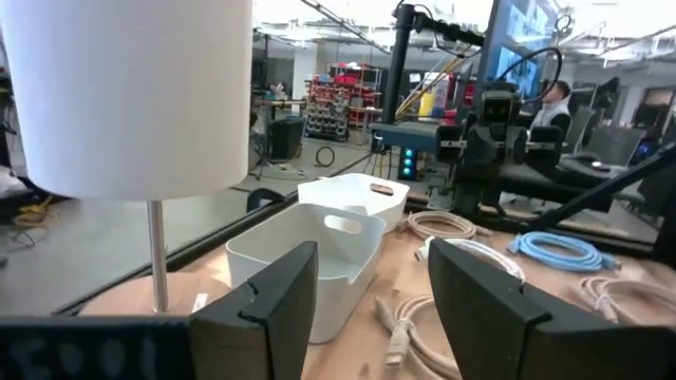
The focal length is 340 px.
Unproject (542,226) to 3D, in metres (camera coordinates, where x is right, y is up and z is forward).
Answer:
(0.357, -0.059, 0.603)

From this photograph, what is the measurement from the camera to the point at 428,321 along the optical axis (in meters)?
0.333

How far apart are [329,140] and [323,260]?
148.32 inches

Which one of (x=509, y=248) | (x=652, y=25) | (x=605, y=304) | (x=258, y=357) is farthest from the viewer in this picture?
(x=652, y=25)

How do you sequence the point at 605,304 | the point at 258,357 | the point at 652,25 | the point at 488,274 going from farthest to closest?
the point at 652,25 → the point at 605,304 → the point at 488,274 → the point at 258,357

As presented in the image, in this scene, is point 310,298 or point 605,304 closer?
point 310,298

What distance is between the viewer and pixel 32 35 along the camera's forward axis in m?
0.192

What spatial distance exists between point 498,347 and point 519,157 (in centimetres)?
61.3

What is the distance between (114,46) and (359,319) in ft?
0.946

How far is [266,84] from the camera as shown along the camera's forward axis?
4158mm

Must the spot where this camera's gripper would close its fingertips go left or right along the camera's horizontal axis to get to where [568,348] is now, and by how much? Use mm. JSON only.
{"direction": "right", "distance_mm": 23}

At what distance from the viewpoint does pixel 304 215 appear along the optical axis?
493 mm

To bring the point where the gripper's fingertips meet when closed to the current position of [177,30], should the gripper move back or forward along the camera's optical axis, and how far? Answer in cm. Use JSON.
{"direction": "forward", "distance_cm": 9.5}

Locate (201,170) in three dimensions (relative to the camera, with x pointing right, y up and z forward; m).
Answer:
(-0.100, 0.016, 0.243)

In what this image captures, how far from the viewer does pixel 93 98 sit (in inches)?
7.98

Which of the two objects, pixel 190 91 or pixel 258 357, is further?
pixel 190 91

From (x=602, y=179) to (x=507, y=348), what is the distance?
0.866m

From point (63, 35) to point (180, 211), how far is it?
7.439 feet

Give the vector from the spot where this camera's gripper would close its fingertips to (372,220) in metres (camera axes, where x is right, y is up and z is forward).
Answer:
(0.030, -0.016, 0.333)

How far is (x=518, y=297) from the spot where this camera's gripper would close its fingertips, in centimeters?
4.9

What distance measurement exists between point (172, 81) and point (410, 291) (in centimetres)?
30.2

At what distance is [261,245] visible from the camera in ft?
1.312

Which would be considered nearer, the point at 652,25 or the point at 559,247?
the point at 559,247

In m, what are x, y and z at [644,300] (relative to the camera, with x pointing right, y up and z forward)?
(0.344, -0.122, 0.383)

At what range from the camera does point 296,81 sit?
4392 mm

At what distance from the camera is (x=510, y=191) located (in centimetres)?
77.4

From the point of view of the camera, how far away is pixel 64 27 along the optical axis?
0.190 meters
